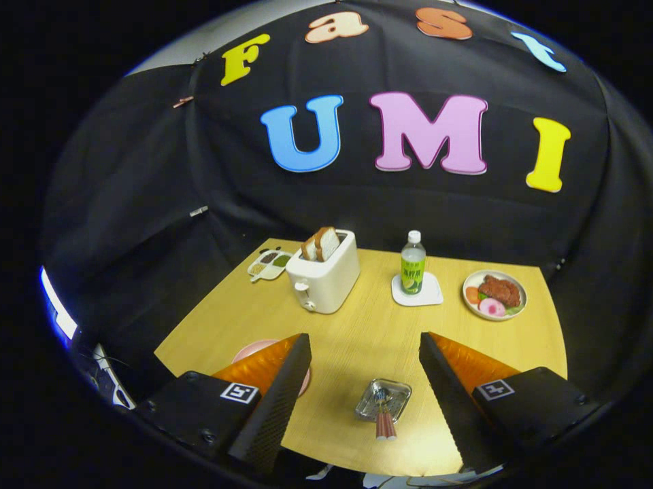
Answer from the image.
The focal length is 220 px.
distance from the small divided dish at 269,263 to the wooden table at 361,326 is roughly 19.0 inches
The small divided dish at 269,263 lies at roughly 33.9 inches from the camera.
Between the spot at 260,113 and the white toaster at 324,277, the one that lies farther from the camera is the spot at 260,113.
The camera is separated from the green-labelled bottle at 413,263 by 20.0 inches.
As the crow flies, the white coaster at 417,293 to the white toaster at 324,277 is 10.7 inches.
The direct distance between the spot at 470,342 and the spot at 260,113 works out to 41.8 inches.
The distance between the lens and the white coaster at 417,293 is 22.4 inches.
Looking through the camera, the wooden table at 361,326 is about 20.7 inches away.
